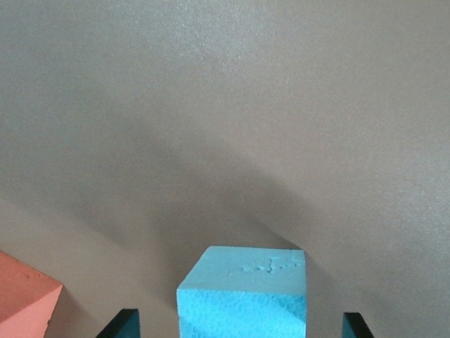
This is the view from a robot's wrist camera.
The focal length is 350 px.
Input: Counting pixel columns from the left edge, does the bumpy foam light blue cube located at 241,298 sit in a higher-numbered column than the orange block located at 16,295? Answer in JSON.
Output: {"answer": "yes"}
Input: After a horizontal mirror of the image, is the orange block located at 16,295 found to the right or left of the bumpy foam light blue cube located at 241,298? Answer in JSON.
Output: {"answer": "right"}
